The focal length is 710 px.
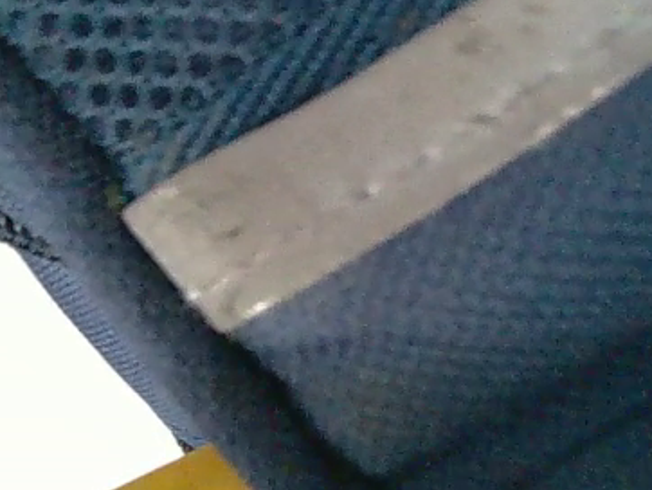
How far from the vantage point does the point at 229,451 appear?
0.073 meters

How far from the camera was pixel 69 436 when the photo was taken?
0.210 meters

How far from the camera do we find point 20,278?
0.220 metres

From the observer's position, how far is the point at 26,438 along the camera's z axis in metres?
0.220

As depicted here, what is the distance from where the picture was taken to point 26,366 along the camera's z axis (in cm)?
21.9

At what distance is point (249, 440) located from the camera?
7.4 cm
